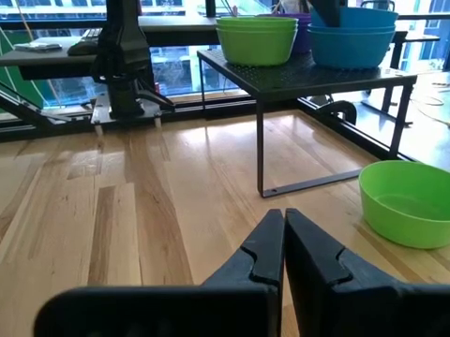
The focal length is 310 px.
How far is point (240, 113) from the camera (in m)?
0.673
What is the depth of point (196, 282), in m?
0.271
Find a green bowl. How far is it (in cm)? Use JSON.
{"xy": [421, 204], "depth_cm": 36.7}
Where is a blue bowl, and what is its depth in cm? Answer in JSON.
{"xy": [341, 51], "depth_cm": 39.8}
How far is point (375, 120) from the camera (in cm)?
319.5
